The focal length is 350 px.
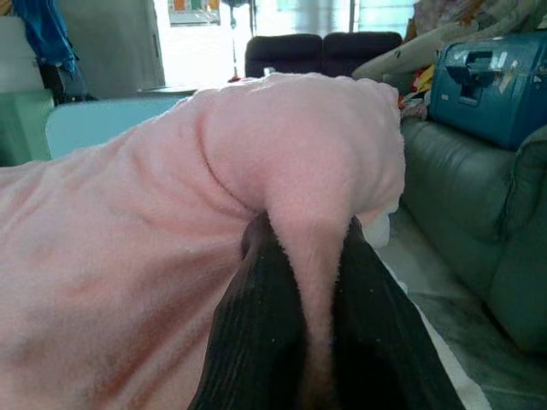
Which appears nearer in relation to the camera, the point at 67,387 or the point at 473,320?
the point at 67,387

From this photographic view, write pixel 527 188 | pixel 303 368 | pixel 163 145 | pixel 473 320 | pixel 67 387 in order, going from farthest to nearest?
pixel 473 320, pixel 527 188, pixel 163 145, pixel 67 387, pixel 303 368

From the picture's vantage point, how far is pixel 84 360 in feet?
0.284

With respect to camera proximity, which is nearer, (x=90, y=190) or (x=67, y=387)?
(x=67, y=387)

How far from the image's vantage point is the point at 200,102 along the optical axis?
12.0 cm

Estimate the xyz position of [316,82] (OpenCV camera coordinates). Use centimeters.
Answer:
(1.3, -3.5, 10.2)

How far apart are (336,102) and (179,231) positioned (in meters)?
0.059

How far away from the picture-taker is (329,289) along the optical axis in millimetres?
65

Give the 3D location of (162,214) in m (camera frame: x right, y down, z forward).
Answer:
(-0.034, 0.004, 0.106)

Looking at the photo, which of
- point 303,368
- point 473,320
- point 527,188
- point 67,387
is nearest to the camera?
point 303,368

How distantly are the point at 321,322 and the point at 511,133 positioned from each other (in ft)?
3.388

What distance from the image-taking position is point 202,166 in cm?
10.7

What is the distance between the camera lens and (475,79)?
3.420ft

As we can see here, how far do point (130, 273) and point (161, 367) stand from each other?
2.6 cm

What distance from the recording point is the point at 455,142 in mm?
1073

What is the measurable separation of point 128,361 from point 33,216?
0.068 m

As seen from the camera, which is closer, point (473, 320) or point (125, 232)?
point (125, 232)

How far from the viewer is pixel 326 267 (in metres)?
0.066

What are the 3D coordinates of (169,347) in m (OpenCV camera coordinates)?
(-0.026, 0.037, 0.089)

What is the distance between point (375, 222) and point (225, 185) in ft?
0.179

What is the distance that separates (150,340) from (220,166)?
5.0 cm

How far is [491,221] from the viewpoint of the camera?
0.861 metres

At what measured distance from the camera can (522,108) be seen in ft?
2.756
